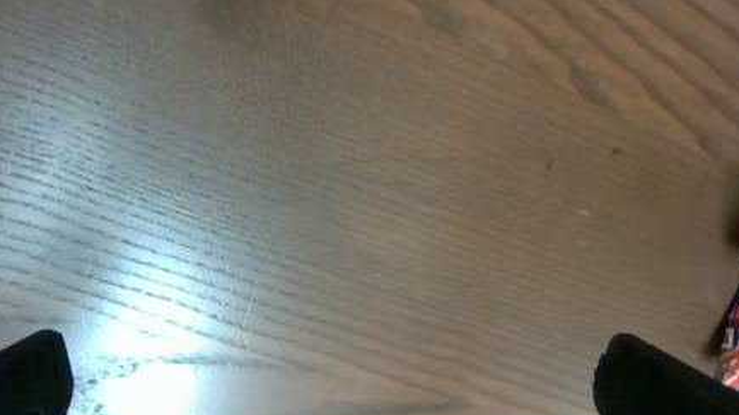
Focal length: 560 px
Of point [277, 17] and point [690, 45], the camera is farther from point [690, 45].
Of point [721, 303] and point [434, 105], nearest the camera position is point [434, 105].
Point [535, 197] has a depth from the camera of 29.1 centimetres.
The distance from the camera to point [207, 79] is 22.3 centimetres.
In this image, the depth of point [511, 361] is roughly 32.9 centimetres.
